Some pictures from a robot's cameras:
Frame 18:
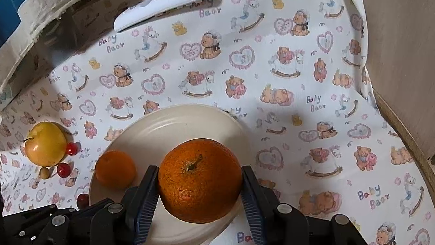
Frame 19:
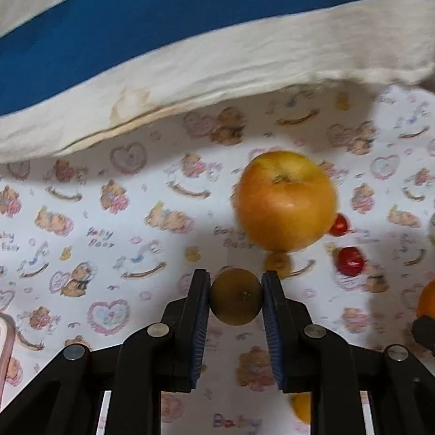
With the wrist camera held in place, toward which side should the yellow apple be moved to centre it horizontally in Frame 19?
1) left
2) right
1

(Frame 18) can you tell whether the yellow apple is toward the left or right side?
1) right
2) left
2

